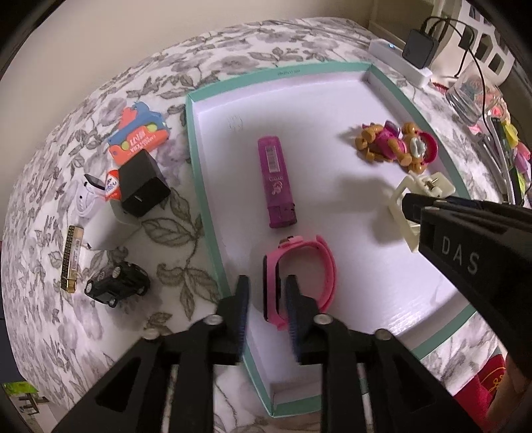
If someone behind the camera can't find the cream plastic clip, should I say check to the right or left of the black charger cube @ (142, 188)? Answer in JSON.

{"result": "right"}

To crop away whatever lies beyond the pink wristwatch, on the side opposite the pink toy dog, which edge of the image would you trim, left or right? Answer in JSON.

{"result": "left"}

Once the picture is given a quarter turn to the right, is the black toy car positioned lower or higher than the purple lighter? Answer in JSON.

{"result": "higher"}

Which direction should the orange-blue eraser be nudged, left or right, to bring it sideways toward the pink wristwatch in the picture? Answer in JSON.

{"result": "right"}

